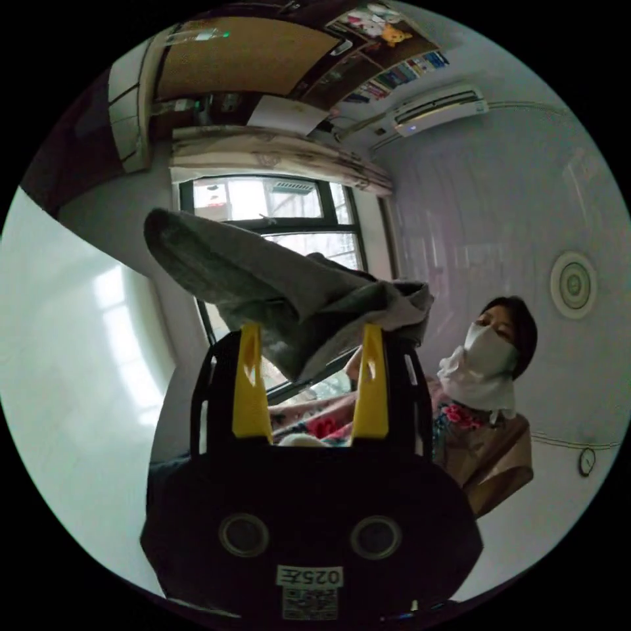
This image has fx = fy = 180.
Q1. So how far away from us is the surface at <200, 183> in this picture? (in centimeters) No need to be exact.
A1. 124 centimeters

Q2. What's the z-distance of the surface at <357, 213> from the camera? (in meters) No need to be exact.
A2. 2.43 meters

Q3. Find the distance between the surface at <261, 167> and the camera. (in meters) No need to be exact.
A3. 1.01 meters

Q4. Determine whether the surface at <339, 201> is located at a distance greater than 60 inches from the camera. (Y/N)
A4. Y

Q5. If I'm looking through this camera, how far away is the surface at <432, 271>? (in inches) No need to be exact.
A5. 84 inches

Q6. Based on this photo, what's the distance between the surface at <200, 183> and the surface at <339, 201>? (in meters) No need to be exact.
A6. 1.79 meters

